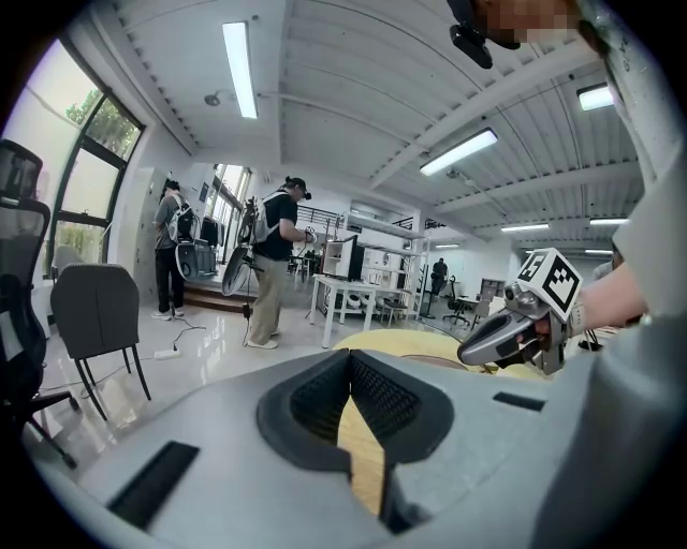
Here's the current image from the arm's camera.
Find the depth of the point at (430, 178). 2.66 m
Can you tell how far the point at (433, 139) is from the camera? 1.56 m
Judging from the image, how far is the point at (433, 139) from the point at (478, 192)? 1.94 m
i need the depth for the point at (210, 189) 3.11 m
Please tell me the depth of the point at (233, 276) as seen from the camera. 1.23 m
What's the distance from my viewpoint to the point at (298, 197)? 1.50 m
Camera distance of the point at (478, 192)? 2.60 m
